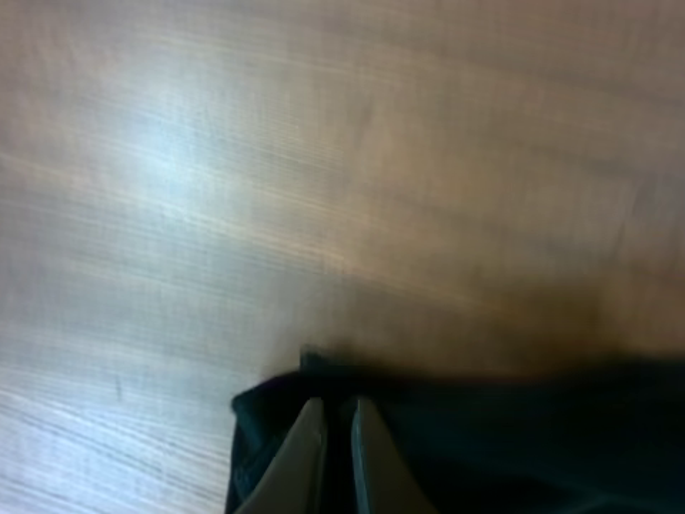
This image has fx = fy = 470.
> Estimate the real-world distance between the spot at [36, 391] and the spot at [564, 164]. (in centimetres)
roughly 33.9 centimetres
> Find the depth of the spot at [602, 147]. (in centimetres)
roughly 26.8 centimetres
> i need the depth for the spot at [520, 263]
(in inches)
roughly 10.7 inches
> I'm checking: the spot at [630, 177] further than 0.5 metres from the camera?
no
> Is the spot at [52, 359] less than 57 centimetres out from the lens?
yes
